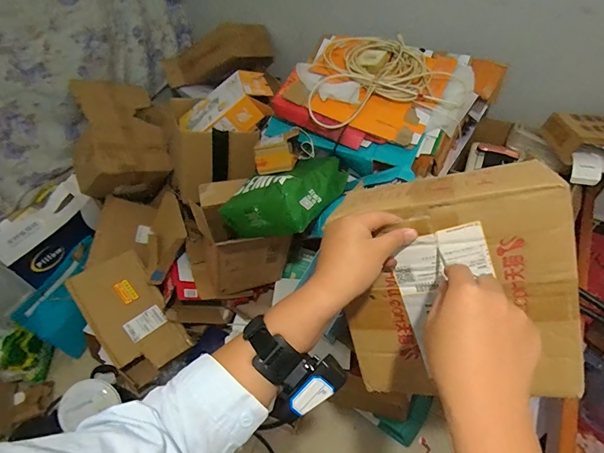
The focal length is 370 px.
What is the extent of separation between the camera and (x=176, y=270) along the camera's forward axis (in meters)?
1.264

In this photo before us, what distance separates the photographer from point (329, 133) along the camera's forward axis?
1121 mm

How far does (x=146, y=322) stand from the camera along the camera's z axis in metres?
1.241

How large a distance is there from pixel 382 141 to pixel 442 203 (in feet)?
2.454

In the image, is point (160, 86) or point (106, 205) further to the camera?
point (160, 86)

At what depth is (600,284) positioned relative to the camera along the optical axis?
142.0cm

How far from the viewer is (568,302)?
364 millimetres

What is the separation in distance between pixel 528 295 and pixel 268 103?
3.288 feet

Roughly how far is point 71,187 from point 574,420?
175.4 centimetres

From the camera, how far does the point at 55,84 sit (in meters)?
1.411

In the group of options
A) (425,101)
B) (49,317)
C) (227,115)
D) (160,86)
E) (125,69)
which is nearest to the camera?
(425,101)

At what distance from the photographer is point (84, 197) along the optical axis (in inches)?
55.71

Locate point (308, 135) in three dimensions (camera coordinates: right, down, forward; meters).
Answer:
(0.020, -0.283, 1.154)

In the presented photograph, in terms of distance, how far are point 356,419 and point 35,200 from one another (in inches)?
54.97

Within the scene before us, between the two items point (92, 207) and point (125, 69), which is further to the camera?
point (125, 69)

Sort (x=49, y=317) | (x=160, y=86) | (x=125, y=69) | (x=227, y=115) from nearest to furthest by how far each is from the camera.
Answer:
(x=227, y=115) → (x=49, y=317) → (x=125, y=69) → (x=160, y=86)

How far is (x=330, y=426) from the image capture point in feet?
3.978

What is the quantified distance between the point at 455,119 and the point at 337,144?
34.2 cm

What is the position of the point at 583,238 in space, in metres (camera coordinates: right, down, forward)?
(0.918, 0.040, 1.212)

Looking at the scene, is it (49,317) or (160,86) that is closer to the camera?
(49,317)

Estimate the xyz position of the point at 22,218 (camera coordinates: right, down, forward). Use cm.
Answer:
(-98.8, -2.9, 131.7)

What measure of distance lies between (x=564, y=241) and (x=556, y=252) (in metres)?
0.013

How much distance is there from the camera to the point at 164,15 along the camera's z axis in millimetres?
1614
